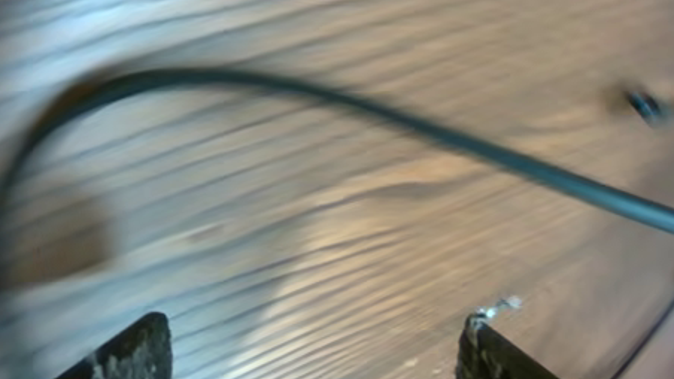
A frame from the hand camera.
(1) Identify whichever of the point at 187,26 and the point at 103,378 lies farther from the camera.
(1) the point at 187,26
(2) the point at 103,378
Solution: 1
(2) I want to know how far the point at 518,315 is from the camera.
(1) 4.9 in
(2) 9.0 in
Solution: 2
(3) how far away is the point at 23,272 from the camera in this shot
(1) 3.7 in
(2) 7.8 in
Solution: 1
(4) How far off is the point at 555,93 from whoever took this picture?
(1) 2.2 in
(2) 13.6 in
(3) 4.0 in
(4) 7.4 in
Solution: 4
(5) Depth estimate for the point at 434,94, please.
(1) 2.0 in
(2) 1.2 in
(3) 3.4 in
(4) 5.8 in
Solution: 4
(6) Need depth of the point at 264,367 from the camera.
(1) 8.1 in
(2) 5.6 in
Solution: 2
